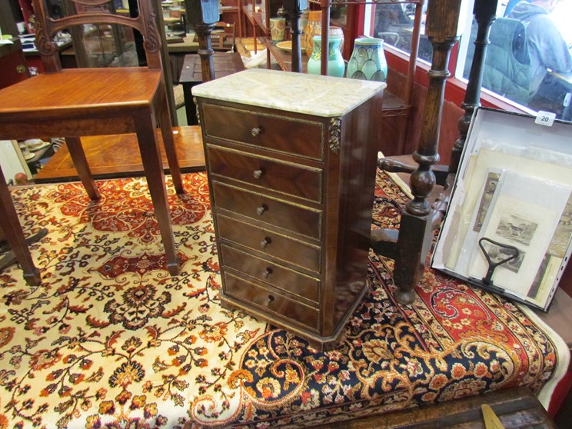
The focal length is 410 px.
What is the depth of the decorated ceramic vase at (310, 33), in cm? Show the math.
Edges: (316, 10), (308, 56)
Physical size ≈ 22.7 cm
Size in pixels = √((316 - 308)² + (56 - 10)²) = 47 px
Depth = focal length × physical size / size in pixels = 410 × 22.7 / 47 = 198.0 cm
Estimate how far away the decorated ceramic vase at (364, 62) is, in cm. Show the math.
Edges: (366, 36), (366, 80)
Physical size ≈ 17.3 cm
Size in pixels = 80 - 36 = 44 px
Depth = focal length × physical size / size in pixels = 410 × 17.3 / 44 = 161.2 cm
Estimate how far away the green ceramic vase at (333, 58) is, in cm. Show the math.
Edges: (331, 35), (331, 76)
Physical size ≈ 16.4 cm
Size in pixels = 76 - 35 = 41 px
Depth = focal length × physical size / size in pixels = 410 × 16.4 / 41 = 164.0 cm
